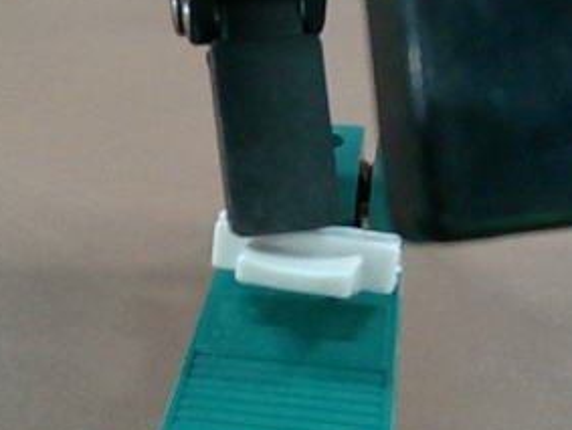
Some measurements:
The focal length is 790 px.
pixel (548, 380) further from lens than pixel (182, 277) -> No
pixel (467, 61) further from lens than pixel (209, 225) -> No
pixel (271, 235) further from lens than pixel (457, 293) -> No
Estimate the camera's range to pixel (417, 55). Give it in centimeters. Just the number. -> 8.1
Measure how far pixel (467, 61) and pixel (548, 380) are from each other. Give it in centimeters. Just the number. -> 13.2
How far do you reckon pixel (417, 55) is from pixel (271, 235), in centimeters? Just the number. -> 7.7
